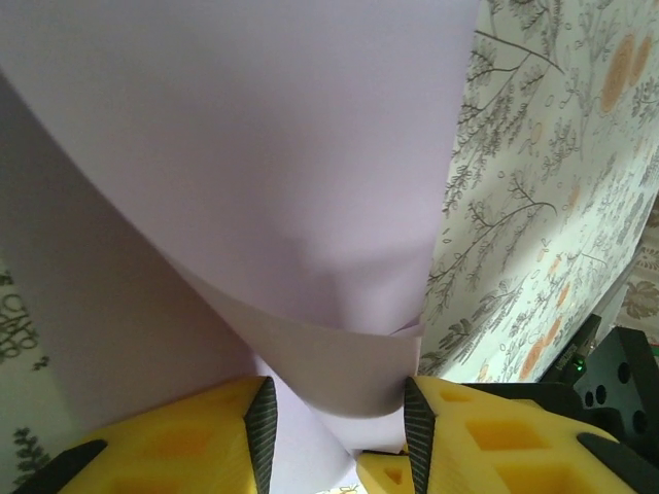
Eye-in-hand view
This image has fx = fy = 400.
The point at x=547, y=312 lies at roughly 29.0 centimeters from the camera.
